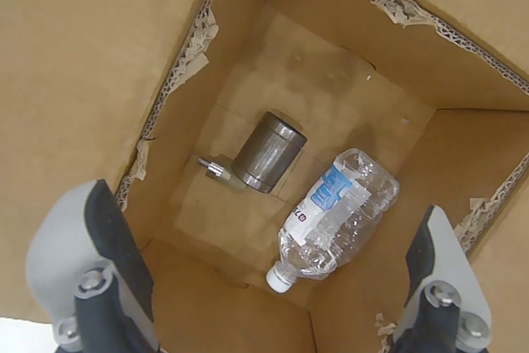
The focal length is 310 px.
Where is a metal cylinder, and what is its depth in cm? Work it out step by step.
Location: (269, 150)
Edge pixels: (246, 184), (288, 123)
Apparent span = √((288 − 246)² + (184 − 123)²) = 74 px
Real span ≈ 7.1 cm
Depth = focal length × real span ÷ apparent span = 310 × 7.1 ÷ 74 = 29.7 cm
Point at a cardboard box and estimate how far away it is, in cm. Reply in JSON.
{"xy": [86, 18], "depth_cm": 15.1}
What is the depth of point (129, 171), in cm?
20.1
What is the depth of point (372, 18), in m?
0.217
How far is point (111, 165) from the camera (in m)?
0.186
